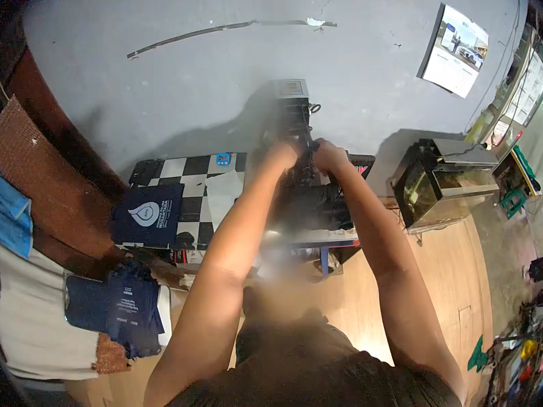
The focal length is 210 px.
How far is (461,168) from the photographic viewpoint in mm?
906

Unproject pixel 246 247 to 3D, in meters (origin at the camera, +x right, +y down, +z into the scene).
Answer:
(-0.044, 0.077, 0.361)

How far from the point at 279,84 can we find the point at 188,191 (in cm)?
62.5

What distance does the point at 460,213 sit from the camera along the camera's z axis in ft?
3.709

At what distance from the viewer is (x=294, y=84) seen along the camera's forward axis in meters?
0.713

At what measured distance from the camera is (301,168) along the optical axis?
2.013 ft

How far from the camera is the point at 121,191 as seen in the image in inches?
38.46

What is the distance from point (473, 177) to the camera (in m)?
0.886

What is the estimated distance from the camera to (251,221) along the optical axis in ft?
1.225

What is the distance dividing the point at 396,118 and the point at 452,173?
1.779 ft

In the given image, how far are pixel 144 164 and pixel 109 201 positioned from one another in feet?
1.005

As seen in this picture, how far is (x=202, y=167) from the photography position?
3.268 feet

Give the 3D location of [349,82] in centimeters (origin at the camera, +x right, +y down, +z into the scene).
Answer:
(33.6, -52.8, 75.0)

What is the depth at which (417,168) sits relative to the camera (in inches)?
44.89

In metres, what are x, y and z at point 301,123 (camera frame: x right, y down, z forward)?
(0.103, -0.278, 0.680)
